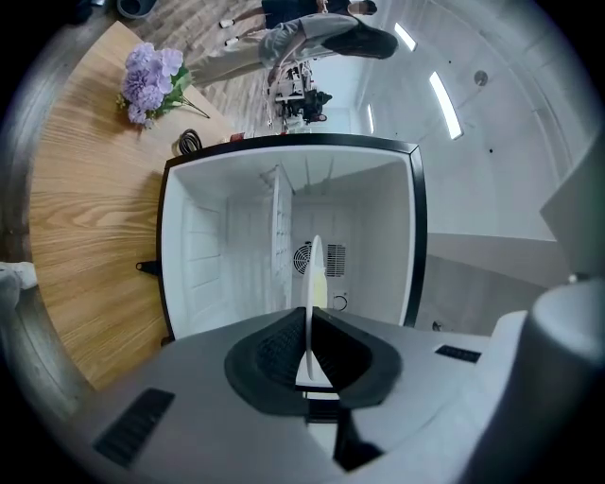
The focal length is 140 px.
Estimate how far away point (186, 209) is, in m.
0.243
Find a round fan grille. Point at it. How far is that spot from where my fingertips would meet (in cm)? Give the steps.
Where the fingertips would meet: pixel (314, 305), depth ~ 11.0 cm
Round fan grille: pixel (303, 252), depth ~ 37.4 cm
Ahead = object depth - fingertip depth = 37.4 - 11.0 = 26.4 cm
Right of the fingertips ~ -0.9 cm
Down from the fingertips ~ -2.0 cm
Distance = sqrt(ahead**2 + right**2 + down**2) = sqrt(26.4**2 + (-0.9)**2 + (-2.0)**2) = 26.5 cm
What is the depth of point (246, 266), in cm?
38.0
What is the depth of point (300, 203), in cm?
37.8
